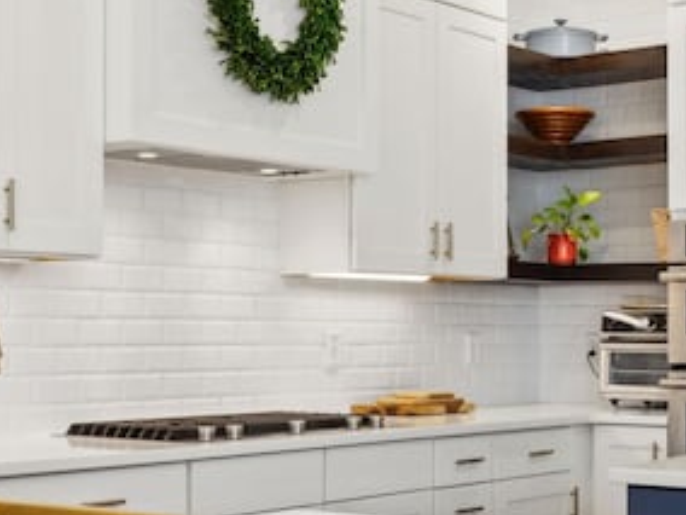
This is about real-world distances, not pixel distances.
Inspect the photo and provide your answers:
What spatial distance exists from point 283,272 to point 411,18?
3.19 ft

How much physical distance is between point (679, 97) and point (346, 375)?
1.52m

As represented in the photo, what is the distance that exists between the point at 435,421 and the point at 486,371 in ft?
3.57

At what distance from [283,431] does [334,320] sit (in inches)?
43.9

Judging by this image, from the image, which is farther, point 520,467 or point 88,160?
point 520,467

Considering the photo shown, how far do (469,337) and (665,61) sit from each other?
4.33ft

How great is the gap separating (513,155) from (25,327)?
2.27 m

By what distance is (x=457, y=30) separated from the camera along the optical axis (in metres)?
5.22

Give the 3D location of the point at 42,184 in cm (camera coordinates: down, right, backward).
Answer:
(-18, -75, -375)

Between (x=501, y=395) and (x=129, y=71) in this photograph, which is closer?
(x=129, y=71)

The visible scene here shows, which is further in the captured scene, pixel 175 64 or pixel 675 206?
pixel 675 206

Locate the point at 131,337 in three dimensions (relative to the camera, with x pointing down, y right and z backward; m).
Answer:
(0.24, -0.63, -4.42)

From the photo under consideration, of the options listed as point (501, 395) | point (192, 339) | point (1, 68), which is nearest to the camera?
point (1, 68)

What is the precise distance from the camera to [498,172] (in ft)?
17.6

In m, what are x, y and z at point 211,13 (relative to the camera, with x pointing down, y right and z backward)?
(-0.68, -0.36, -4.16)

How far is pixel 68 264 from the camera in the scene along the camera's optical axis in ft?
13.9

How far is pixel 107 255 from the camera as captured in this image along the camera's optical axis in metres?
4.36

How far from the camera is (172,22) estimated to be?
4.05m

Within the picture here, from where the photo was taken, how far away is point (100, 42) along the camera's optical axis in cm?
393

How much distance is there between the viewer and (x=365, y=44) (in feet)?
15.4

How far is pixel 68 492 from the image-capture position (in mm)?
3413

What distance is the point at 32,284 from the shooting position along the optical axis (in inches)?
163

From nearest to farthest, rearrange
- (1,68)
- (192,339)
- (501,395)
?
(1,68), (192,339), (501,395)
